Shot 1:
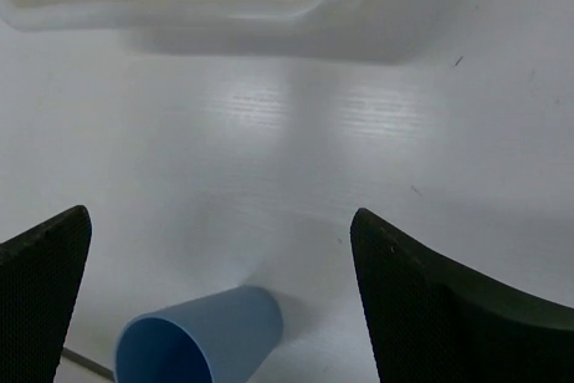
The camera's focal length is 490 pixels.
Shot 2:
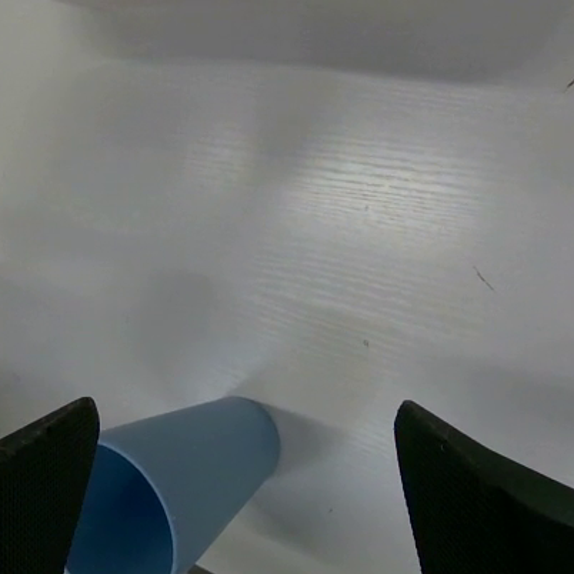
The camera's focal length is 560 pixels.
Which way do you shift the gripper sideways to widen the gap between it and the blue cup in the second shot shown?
right
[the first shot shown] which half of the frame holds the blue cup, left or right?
left
